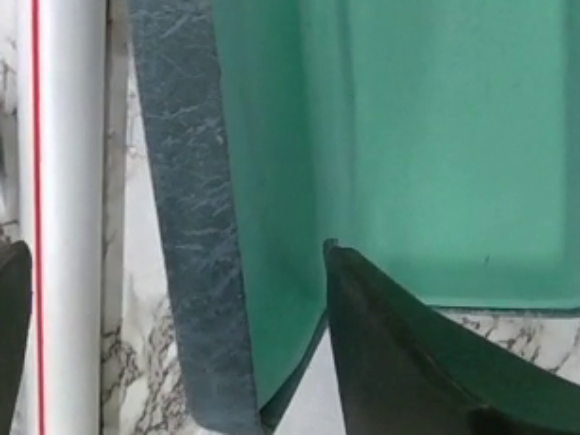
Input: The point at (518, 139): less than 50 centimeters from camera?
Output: Yes
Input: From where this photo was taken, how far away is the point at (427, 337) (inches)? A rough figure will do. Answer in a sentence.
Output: The camera sees the point at (427, 337) at a depth of 4 inches.
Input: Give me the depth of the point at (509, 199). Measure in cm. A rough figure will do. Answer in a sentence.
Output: The z-distance from the camera to the point at (509, 199) is 20 centimeters.
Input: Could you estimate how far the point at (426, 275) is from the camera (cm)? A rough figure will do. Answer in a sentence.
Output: From the viewpoint of this photo, the point at (426, 275) is 21 centimeters away.
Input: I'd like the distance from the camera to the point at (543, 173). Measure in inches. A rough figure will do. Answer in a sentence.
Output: The estimated depth of the point at (543, 173) from the camera is 8 inches.
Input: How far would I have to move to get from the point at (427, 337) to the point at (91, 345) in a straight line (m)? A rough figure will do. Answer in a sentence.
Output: The point at (427, 337) and the point at (91, 345) sit about 0.16 meters from each other.
